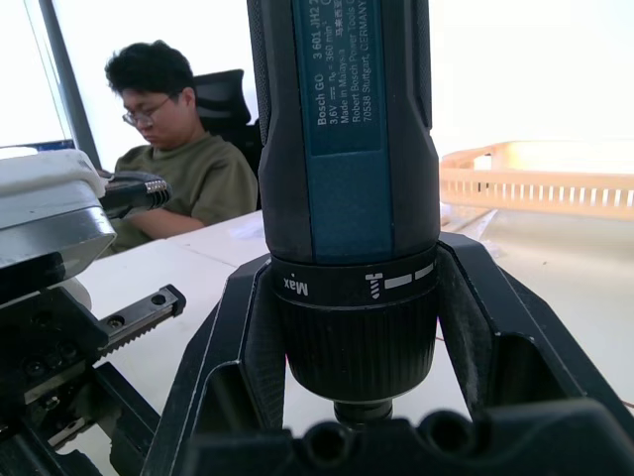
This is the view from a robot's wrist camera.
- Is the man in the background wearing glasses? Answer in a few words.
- Yes, he is wearing glasses.
- Estimate the distance from the camera to the person @ [183, 148].
- 102.0 cm
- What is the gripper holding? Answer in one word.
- Screwdriver
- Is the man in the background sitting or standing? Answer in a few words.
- He is sitting.
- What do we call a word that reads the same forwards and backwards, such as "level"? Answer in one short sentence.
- It is called a palindrome.
